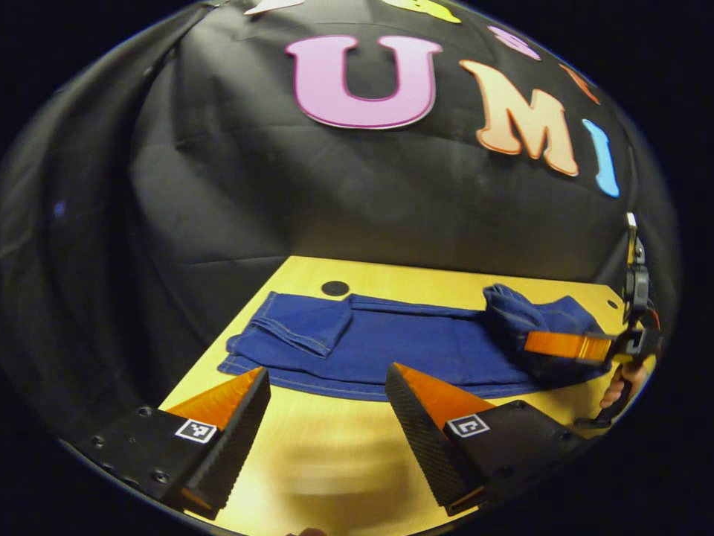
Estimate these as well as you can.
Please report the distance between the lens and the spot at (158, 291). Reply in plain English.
Relative to the camera, the spot at (158, 291) sits at a depth of 50.4 cm.
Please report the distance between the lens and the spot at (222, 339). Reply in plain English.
Relative to the camera, the spot at (222, 339) sits at a depth of 29.5 cm.
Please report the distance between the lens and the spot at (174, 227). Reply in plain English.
Relative to the camera, the spot at (174, 227) sits at a depth of 46.2 cm.
